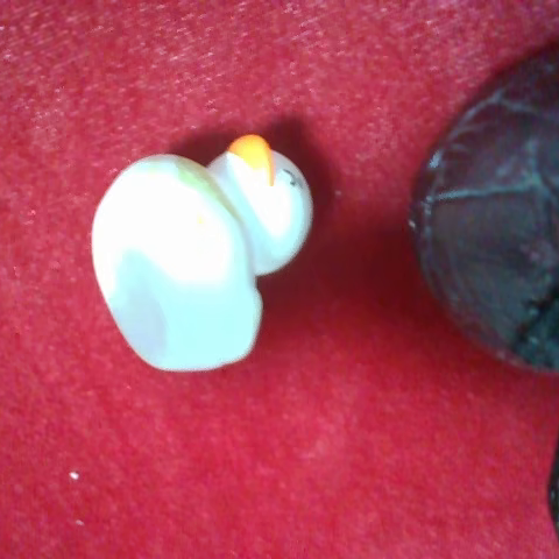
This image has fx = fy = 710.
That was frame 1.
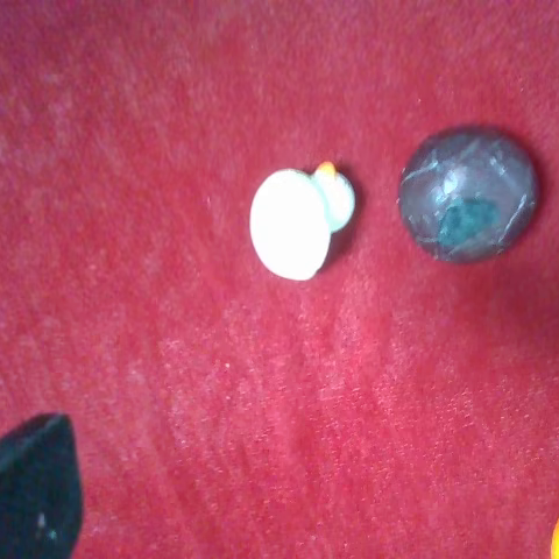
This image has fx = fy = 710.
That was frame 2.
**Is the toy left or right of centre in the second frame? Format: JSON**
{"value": "right"}

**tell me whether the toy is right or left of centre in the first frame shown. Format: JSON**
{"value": "left"}

